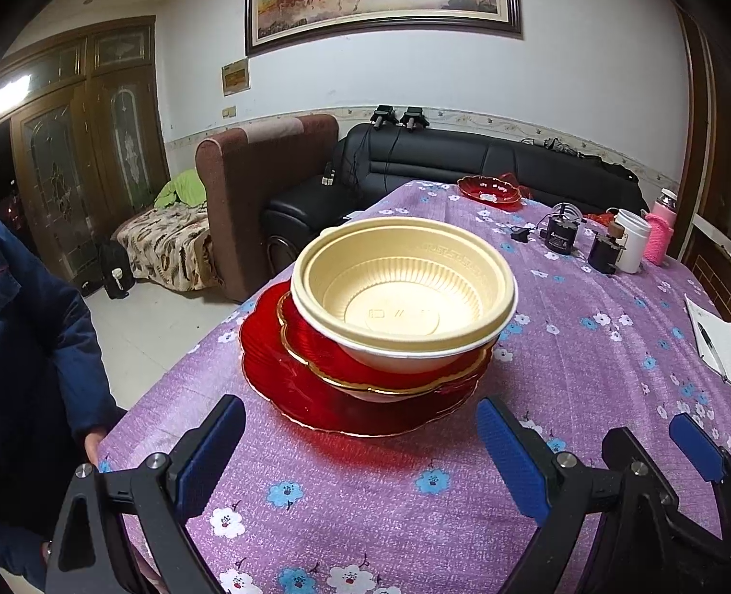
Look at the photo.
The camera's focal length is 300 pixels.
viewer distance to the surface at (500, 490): 15.7cm.
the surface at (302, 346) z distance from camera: 19.1cm.
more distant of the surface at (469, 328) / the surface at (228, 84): The surface at (228, 84).
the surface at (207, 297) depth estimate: 161.7cm.
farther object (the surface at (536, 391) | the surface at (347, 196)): The surface at (347, 196).
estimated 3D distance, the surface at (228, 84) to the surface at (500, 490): 278.4cm.
